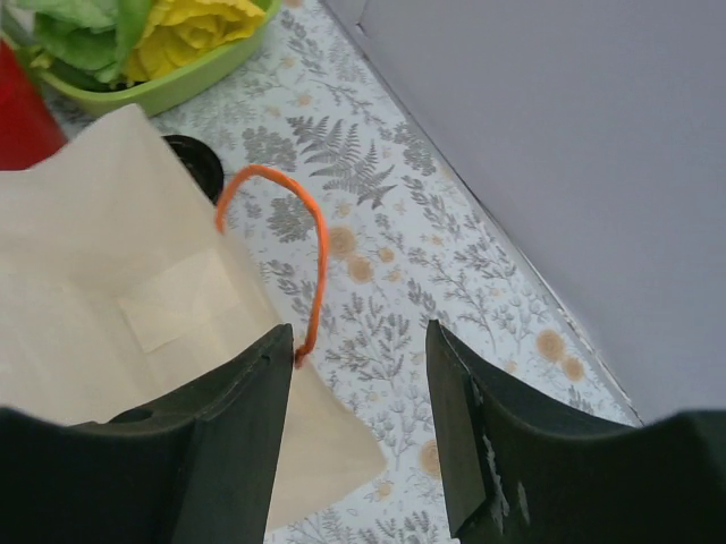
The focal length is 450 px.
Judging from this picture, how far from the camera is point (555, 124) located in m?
0.458

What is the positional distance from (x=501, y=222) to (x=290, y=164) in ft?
0.927

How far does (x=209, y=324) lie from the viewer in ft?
1.482

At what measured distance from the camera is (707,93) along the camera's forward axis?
0.343 metres

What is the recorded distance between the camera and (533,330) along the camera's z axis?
1.816 ft

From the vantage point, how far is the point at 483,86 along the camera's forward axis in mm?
503

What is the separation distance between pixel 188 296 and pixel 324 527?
0.871 ft

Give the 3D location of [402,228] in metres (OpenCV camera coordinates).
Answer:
(0.047, -0.059, 0.546)

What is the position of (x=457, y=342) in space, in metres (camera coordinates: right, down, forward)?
(0.027, 0.019, 0.126)

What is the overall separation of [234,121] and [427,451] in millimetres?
438

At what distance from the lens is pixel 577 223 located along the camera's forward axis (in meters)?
0.503

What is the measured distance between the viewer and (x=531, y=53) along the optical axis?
437 millimetres

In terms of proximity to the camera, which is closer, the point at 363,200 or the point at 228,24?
the point at 228,24

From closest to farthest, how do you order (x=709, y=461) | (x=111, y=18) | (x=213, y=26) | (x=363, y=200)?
(x=709, y=461), (x=111, y=18), (x=213, y=26), (x=363, y=200)

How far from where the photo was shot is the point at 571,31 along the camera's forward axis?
1.300 feet

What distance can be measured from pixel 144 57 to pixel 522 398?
513 mm

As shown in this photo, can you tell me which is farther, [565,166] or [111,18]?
[565,166]
